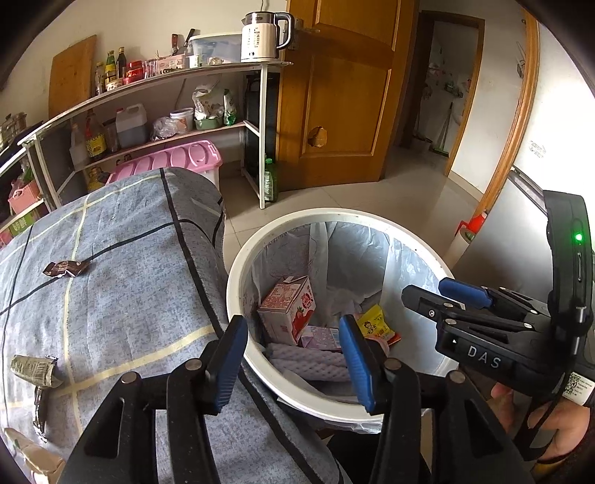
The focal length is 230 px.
camera to the point at [407, 109] distance pls
[A] 79.5 inches
[B] 48.9 inches
[C] 18.6 inches
[D] 30.1 inches
A
What's the range from the camera to the white bin at [238, 268]?
[A] 3.1 inches
[B] 8.2 inches
[C] 1.9 inches
[D] 5.0 inches
B
Is the cloth-covered table at [123, 260] nearer than 3 inches to the camera or not?
[A] No
[B] Yes
A
I want to know how far the point at [401, 333] is from the camera.
[A] 10.4 inches
[B] 4.9 inches
A
i need the depth for the green bottle at [270, 181]
[A] 80.9 inches
[B] 42.5 inches
B
